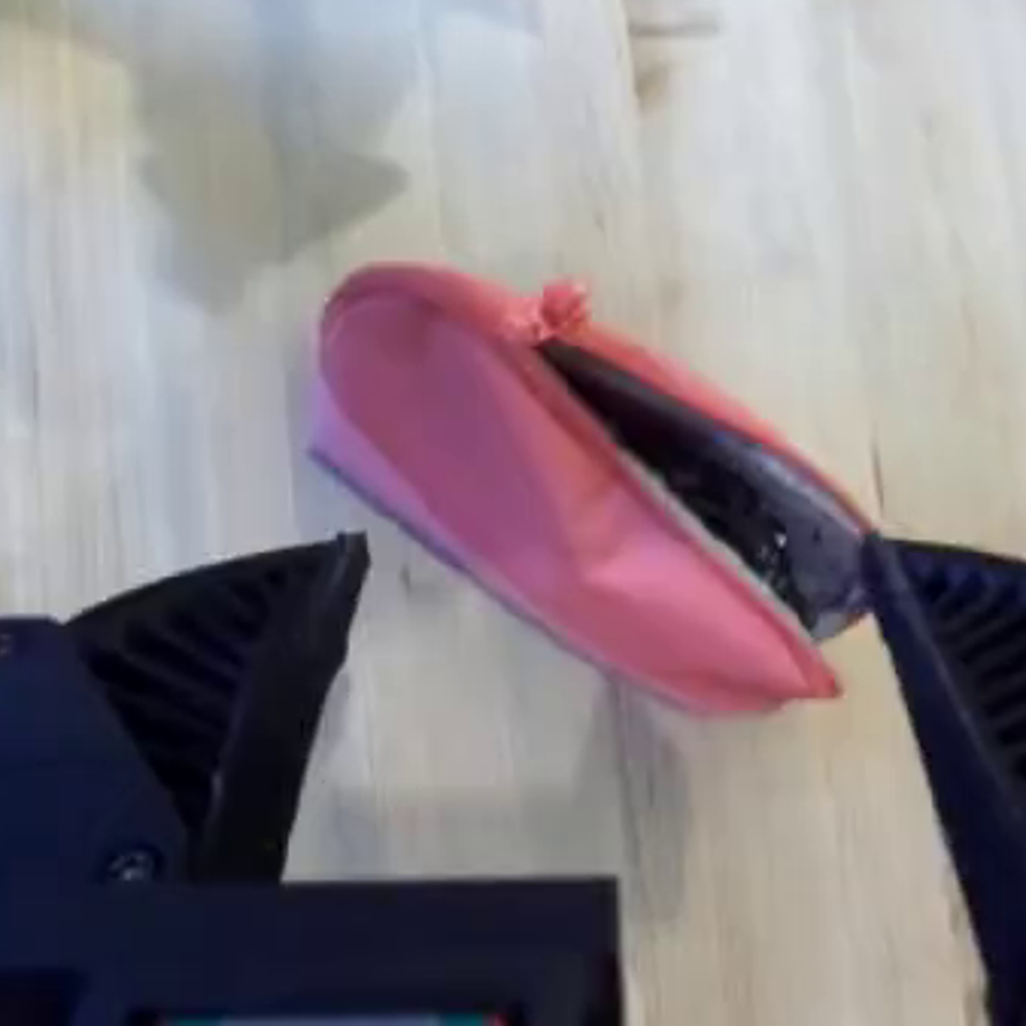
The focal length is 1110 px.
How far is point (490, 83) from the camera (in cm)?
48.0
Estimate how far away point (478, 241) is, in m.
0.467
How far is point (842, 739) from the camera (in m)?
0.472
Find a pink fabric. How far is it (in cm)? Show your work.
Position in the image: (459, 432)
Edges: (335, 301), (803, 632)
Size in pixels = √((803 − 335)² + (632 − 301)²) = 573 px
Real size ≈ 20.3 cm
Distance from the camera = focal length × real size ÷ size in pixels = 1110 × 20.3 ÷ 573 = 39.3 cm
